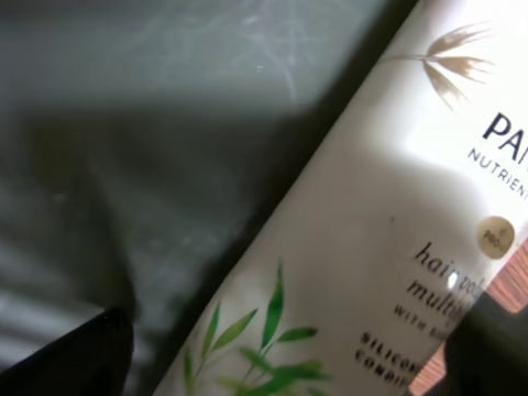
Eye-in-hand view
To grasp the bottle at column 486, row 110, the jaws have to slide right.
Seen from the hand camera, aiming at the bottle at column 486, row 110 calls for a shift up.
The bottle at column 486, row 110 sits 6.7 centimeters from the camera.
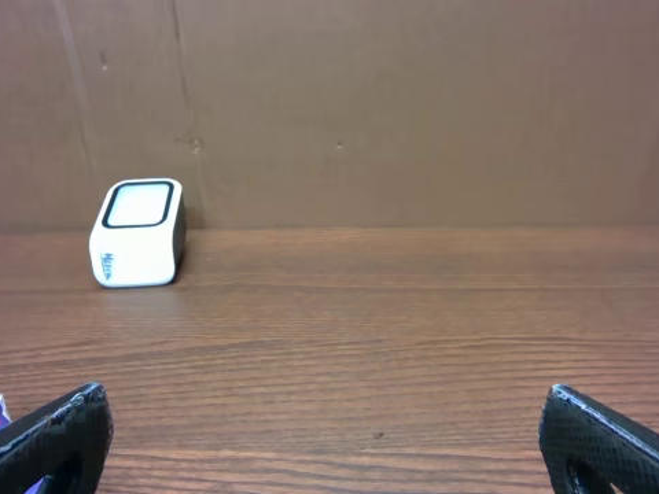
To grasp the small white box at column 139, row 232, the jaws have to slide left.
The small white box at column 139, row 232 sits 48.4 centimeters from the camera.
